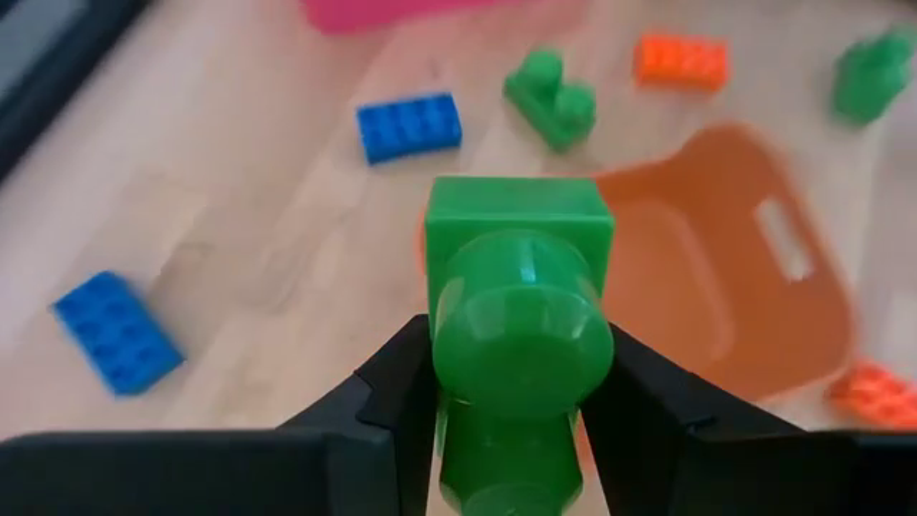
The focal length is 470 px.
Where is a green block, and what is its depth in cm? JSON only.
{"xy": [555, 105], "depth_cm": 29.6}
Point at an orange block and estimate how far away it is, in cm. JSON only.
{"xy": [679, 62], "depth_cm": 31.8}
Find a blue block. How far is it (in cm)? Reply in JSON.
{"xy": [132, 353], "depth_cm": 23.5}
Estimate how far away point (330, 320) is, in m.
0.269
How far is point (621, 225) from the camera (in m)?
0.296
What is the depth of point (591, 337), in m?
0.069
